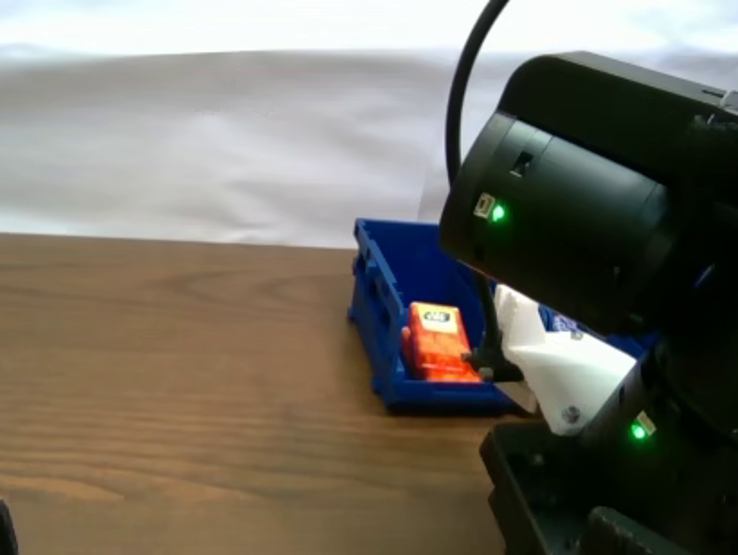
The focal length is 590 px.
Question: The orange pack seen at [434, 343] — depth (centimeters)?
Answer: approx. 39.6 centimeters

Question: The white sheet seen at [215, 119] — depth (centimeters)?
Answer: approx. 55.4 centimeters

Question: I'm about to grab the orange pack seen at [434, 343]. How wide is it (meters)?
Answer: approx. 0.044 meters

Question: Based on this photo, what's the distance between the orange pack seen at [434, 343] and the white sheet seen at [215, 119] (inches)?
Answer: approx. 12.2 inches

